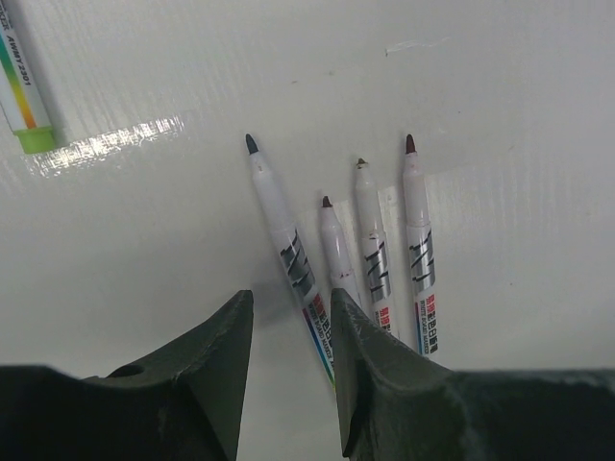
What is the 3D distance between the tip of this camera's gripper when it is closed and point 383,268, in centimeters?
3.9

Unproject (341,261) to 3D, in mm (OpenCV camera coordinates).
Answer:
(12, 11, 150)

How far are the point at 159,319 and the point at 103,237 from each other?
40 millimetres

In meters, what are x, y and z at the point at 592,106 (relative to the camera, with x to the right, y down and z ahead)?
(0.116, -0.053, 0.153)

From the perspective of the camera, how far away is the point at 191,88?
12.7 centimetres

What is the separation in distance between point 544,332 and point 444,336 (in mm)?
56

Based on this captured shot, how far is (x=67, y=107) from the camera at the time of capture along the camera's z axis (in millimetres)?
123

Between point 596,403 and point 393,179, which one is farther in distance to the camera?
point 393,179

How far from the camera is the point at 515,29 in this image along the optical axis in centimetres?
13.8

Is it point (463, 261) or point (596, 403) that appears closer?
point (596, 403)

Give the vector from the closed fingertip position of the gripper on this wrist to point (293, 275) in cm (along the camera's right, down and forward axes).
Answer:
(0.1, -0.8, 0.0)

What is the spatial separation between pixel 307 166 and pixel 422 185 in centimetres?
4.6

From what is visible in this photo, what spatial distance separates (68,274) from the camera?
0.463 ft

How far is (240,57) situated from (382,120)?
5.6cm

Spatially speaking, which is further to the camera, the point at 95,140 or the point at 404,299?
the point at 404,299

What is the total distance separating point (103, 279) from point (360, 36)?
0.13m

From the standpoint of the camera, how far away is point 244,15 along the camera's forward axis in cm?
12.2

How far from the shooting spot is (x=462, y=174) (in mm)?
153

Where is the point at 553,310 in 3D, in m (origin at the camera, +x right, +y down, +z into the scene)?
(0.121, 0.039, 0.185)

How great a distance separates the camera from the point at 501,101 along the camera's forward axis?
0.479ft

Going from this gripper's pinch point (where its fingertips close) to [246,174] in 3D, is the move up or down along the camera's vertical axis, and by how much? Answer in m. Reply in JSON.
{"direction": "up", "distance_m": 0.047}

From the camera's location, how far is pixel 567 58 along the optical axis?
0.474 feet

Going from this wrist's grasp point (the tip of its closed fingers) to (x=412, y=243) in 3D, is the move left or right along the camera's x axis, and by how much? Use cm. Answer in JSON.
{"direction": "right", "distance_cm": 5.0}

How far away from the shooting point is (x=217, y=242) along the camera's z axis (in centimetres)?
14.6

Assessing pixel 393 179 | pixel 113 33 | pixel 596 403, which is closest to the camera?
pixel 596 403

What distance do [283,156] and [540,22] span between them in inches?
4.27

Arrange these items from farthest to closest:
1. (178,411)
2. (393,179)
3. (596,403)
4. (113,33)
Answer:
(393,179)
(113,33)
(178,411)
(596,403)
